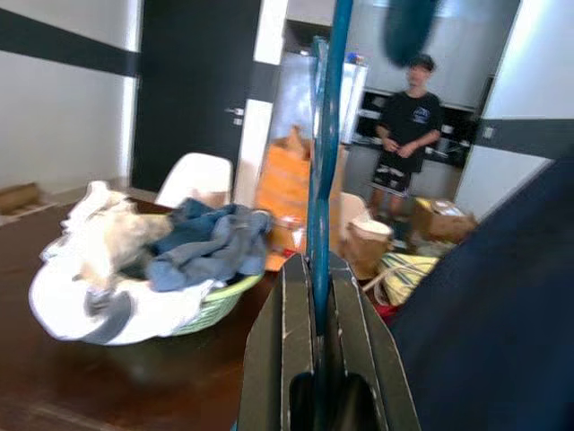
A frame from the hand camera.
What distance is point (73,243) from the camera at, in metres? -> around 0.336 m
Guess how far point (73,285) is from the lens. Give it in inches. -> around 12.0 in
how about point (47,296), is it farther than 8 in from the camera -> yes
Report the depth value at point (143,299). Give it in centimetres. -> around 33.8 cm
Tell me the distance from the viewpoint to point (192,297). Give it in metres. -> around 0.359 m
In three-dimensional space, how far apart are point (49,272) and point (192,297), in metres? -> around 0.124 m
